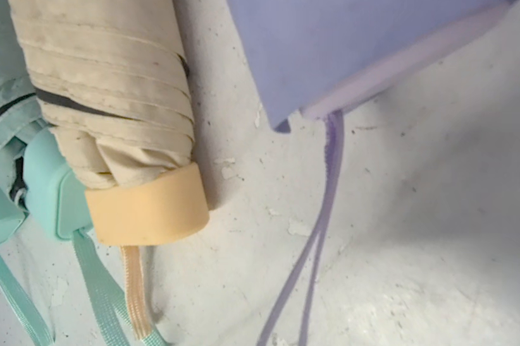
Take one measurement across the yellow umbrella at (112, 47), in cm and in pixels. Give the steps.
Actual span ≈ 5.5 cm
Opposite edges: (28, 69), (179, 31)
Span in the image = sqrt((179 - 28)^2 + (69 - 31)^2) = 156 px
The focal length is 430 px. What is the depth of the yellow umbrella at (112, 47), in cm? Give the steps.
Depth = focal length * actual span / span in the image = 430 * 5.5 / 156 = 15.2 cm
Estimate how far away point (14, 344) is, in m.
0.340
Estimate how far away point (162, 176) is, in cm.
15.0
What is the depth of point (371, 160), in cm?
12.8
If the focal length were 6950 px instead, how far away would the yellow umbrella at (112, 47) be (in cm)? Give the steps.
Depth = focal length * actual span / span in the image = 6950 * 5.5 / 156 = 245.0 cm
